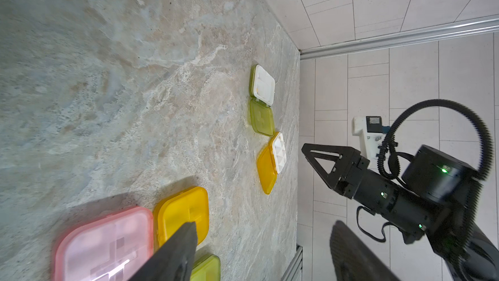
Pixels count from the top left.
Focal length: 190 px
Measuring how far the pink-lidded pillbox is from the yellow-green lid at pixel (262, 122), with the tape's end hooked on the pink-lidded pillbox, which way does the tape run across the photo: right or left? Right.
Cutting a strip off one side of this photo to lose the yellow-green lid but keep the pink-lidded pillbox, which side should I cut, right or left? Right.
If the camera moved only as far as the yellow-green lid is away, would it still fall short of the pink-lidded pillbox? No.
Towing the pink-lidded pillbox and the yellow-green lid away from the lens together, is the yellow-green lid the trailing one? No.
